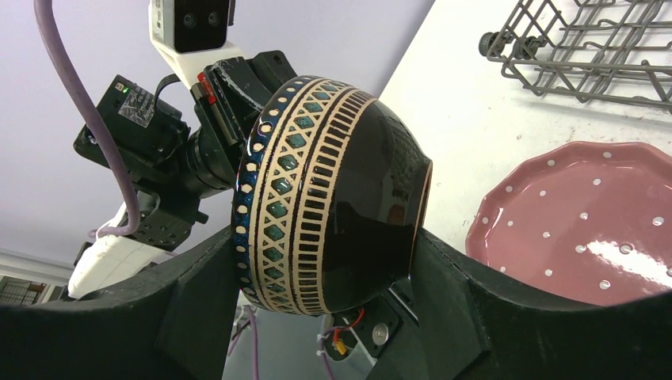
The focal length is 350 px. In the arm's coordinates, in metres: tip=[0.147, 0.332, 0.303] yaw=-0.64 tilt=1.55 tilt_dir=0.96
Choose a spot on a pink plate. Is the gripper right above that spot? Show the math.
Pink plate: at (570, 229)
Where the gripper would land: (597, 341)
Gap right in the image ≈ 0.031 m (measured parallel to the ground, though from here the point appears left of the landing spot)
Gap up in the image ≈ 0.082 m
Image right, in the arm's axes = (cos(yaw), sin(yaw)) = (cos(-0.64), sin(-0.64)) = (0.802, -0.597)
Image up, in the arm's axes = (-sin(yaw), cos(yaw)) = (0.597, 0.802)
Move = gap right × image right + gap up × image up = 0.031 × (0.802, -0.597) + 0.082 × (0.597, 0.802) = (0.074, 0.047) m
Target = tip + move = (0.147, 0.332) + (0.074, 0.047) = (0.221, 0.379) m
Distance to move = √(0.074² + 0.047²) = 0.088 m
Lined up (within 0.02 m)? 0.088 ≥ 0.02, so no
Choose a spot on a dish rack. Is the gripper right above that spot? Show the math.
Dish rack: at (589, 53)
Where the gripper would land: (597, 341)
Gap right in the image ≈ 0.124 m (measured parallel to the ground, though from here the point appears left of the landing spot)
Gap up in the image ≈ 0.301 m
Image right, in the arm's axes = (cos(yaw), sin(yaw)) = (cos(-0.64), sin(-0.64)) = (0.802, -0.597)
Image up, in the arm's axes = (-sin(yaw), cos(yaw)) = (0.597, 0.802)
Move = gap right × image right + gap up × image up = 0.124 × (0.802, -0.597) + 0.301 × (0.597, 0.802) = (0.279, 0.167) m
Target = tip + move = (0.147, 0.332) + (0.279, 0.167) = (0.426, 0.499) m
Distance to move = √(0.279² + 0.167²) = 0.325 m
Lined up (within 0.02 m)? 0.325 ≥ 0.02, so no
